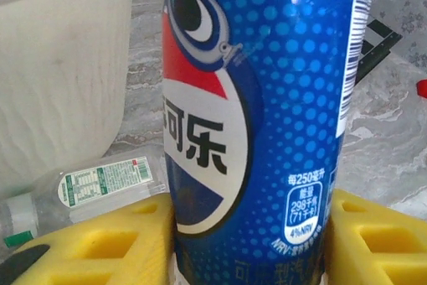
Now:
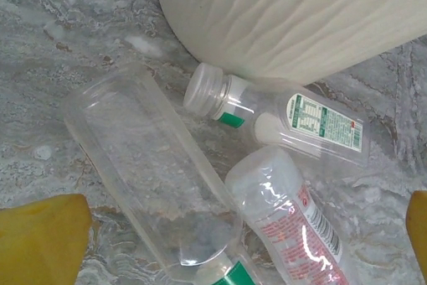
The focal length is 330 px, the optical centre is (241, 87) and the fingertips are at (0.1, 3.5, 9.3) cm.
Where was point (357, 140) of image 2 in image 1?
[145, 172]
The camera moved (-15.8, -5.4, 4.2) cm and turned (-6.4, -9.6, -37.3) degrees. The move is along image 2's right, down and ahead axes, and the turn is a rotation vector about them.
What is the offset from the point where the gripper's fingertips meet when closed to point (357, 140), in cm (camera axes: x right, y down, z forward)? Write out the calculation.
Same point in image 1: (145, 172)
Lens distortion: small
Corrected for the turn = (145, 172) rotated by (6.4, 9.6, 37.3) degrees = (181, 79)
Shift in x = 181 - 357 = -176 px
Pixels from centre = 181 - 241 = -60 px
Depth = (focal length * move right - pixels from centre * move ahead) / shift = (330 * (-15.8) - (-60) * 4.2) / (-176) = (-5214 - (-252)) / (-176) = -4962 / (-176) = 28.2 cm
Right of the camera = (x - centre x) * depth / focal length = (357 - 241) * 28.2 / 330 = 9.9 cm
Down from the camera = (y - centre y) * depth / focal length = (140 - 87) * 28.2 / 330 = 4.5 cm
From the fingertips = (right, down, depth) - fingertips = (9.9, 4.5, 28.2) - (0.1, 3.5, 9.3) = (9.8, 1.0, 18.9) cm
Would closing now pinch that exact spot? no
